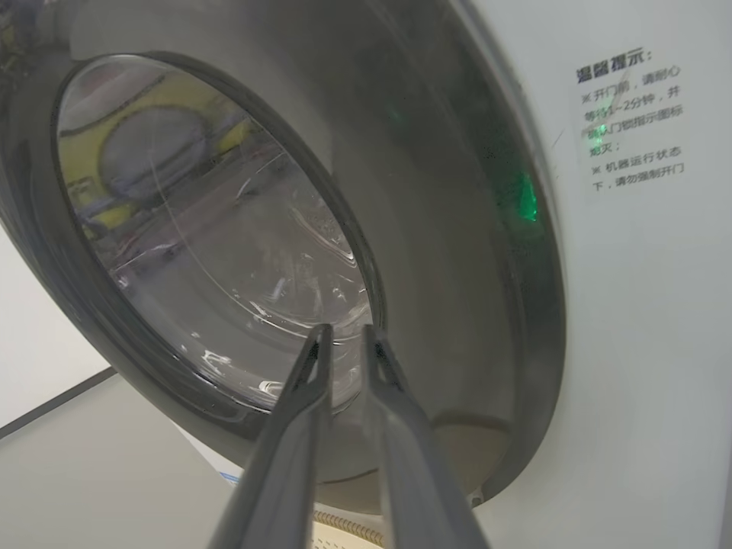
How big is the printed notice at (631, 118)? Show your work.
Actual size ≈ 4.0 cm
Opposite edges: (622, 52), (640, 185)
Apparent size = √((640 - 622)² + (185 - 52)²) = 134 px
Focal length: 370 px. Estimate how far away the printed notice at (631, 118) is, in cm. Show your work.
Distance = focal length × actual size / apparent size = 370 × 4.0 / 134 = 11.0 cm
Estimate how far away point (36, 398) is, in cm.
142.7
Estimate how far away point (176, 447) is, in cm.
87.7
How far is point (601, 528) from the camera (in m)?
0.206
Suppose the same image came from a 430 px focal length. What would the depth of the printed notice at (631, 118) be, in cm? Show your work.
Distance = focal length × actual size / apparent size = 430 × 4.0 / 134 = 12.8 cm
